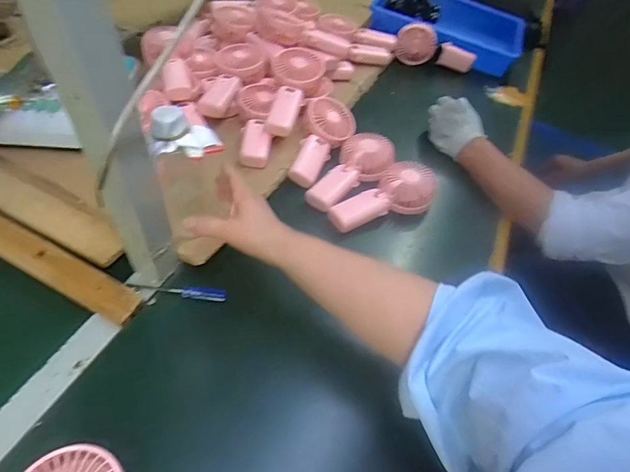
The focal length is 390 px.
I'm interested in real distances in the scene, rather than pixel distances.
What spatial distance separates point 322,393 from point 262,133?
0.402 metres

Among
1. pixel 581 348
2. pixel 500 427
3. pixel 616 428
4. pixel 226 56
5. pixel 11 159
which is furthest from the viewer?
pixel 226 56

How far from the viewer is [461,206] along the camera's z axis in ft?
2.326

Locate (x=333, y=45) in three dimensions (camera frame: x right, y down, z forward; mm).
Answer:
(34, -355, 732)

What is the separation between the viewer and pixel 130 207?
1.280ft

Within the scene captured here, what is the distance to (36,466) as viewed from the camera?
12.81 inches

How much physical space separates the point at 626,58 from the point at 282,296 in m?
0.987

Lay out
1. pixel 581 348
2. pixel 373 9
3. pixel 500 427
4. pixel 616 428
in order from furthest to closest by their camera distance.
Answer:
pixel 373 9 → pixel 581 348 → pixel 500 427 → pixel 616 428

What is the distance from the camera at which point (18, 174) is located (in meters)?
0.559

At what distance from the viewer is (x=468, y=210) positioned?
0.695m

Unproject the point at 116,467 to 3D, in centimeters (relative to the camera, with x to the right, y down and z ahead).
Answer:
(-17.0, 19.8, 33.6)

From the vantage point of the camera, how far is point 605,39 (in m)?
0.998

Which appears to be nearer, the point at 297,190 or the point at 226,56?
the point at 297,190

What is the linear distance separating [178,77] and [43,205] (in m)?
0.288

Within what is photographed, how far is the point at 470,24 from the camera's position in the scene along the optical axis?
995 millimetres

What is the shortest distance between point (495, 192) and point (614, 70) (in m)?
0.664

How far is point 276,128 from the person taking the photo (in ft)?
2.058

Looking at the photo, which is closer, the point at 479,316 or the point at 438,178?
the point at 479,316

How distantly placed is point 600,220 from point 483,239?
165mm

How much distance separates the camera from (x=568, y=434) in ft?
0.671

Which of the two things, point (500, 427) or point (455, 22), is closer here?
point (500, 427)

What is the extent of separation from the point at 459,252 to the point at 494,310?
41.7cm

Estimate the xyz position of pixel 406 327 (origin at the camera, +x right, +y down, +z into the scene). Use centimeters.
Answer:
(8.6, 8.6, 37.1)
